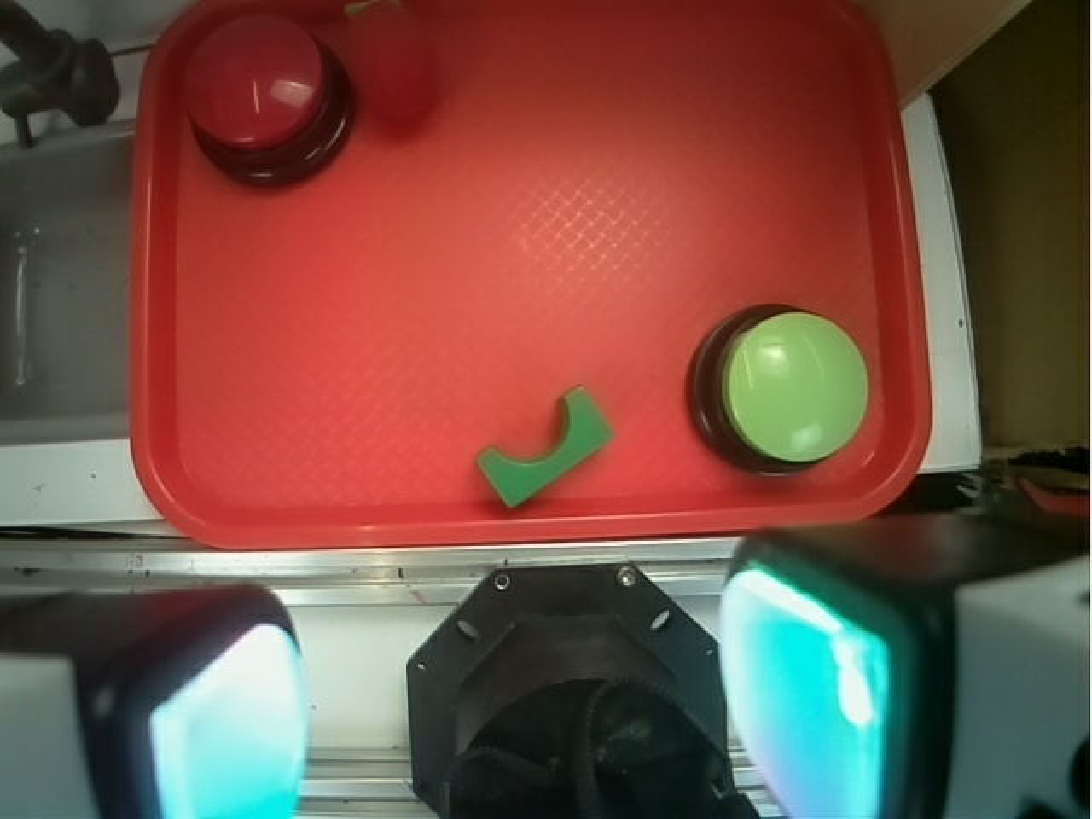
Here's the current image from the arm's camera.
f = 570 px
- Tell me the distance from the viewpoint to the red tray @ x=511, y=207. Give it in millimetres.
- 296 millimetres
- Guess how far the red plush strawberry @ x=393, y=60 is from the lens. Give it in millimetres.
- 267 millimetres
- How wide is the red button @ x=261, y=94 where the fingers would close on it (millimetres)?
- 85 millimetres
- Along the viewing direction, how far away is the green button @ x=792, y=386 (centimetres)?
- 26 centimetres
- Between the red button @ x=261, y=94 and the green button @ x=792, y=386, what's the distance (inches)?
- 11 inches
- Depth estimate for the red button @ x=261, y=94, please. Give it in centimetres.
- 26 centimetres
